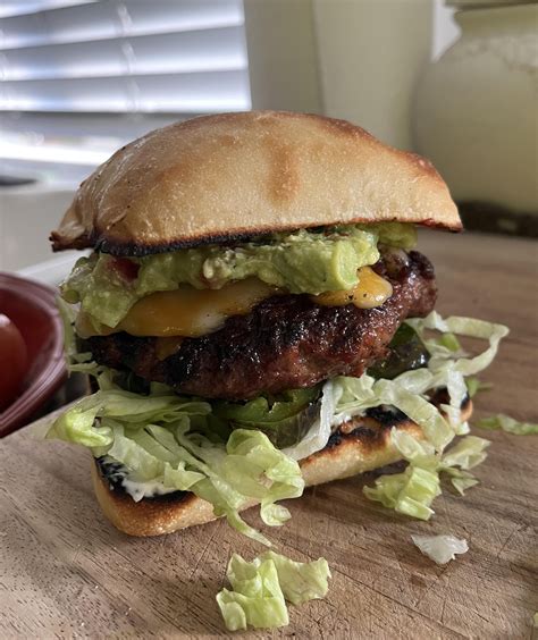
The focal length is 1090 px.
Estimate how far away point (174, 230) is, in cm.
27.8
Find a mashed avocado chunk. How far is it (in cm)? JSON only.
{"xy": [232, 263], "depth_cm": 28.8}
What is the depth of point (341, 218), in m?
0.295
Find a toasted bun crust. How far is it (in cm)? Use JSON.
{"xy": [249, 183], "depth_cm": 28.7}
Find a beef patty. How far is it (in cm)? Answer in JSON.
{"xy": [282, 340], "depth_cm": 29.5}
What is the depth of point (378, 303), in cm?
30.6
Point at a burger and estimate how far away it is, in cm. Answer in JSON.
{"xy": [260, 322], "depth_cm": 29.8}
